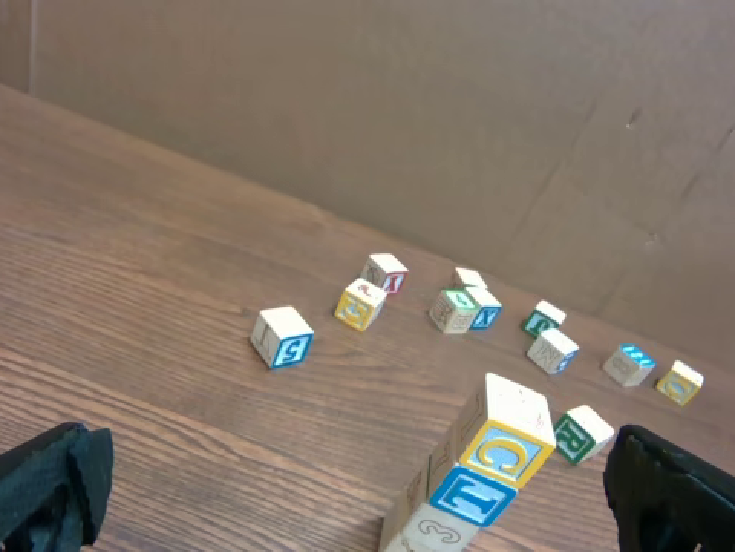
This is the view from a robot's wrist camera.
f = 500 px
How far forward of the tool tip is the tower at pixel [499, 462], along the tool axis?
Roughly 81 millimetres ahead of the tips.
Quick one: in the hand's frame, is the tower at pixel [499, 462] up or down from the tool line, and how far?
Shift 88 millimetres down.
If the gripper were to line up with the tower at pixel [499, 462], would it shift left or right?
Confirmed: right.
